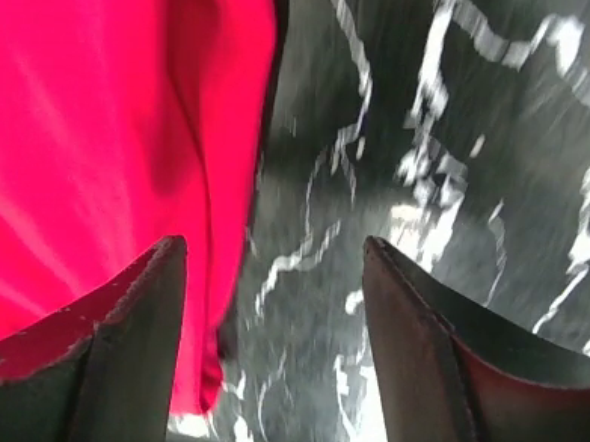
**Question:** Depth check: is point x=136, y=193 in front of point x=537, y=364 from the camera's point of view? (Y/N)
**Answer:** N

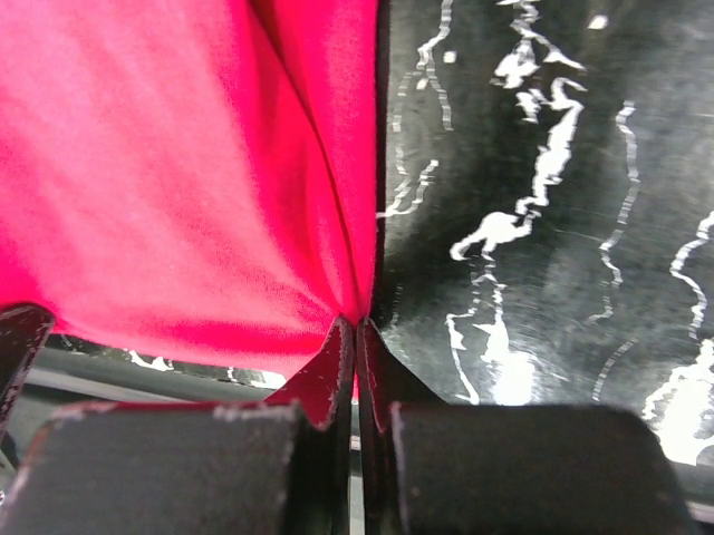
**Question:** Depth check: is point x=273, y=329 in front of point x=253, y=378 from the camera's point of view? (Y/N)
**Answer:** Y

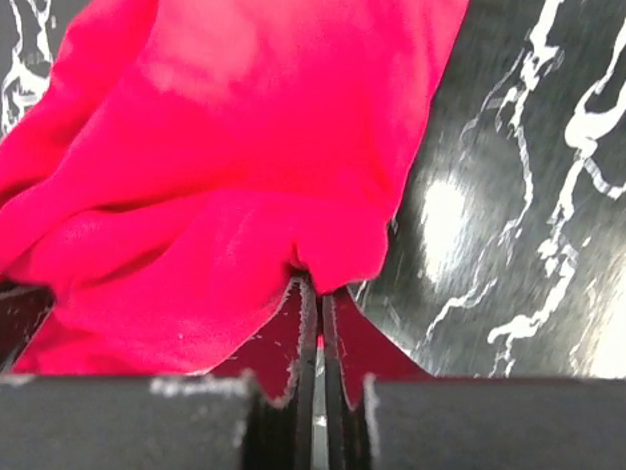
**Question:** Depth check: is point x=281, y=148 in front of point x=147, y=245 from the camera's point of view? (Y/N)
**Answer:** N

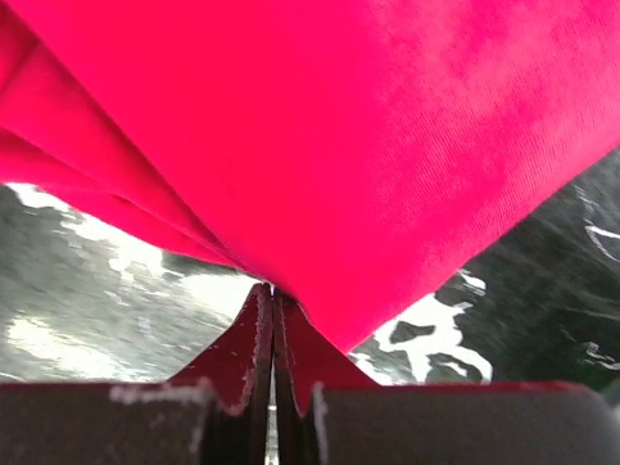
**Question:** Depth check: is point x=313, y=221 in front of point x=154, y=296 from the camera's point of view? (Y/N)
**Answer:** Y

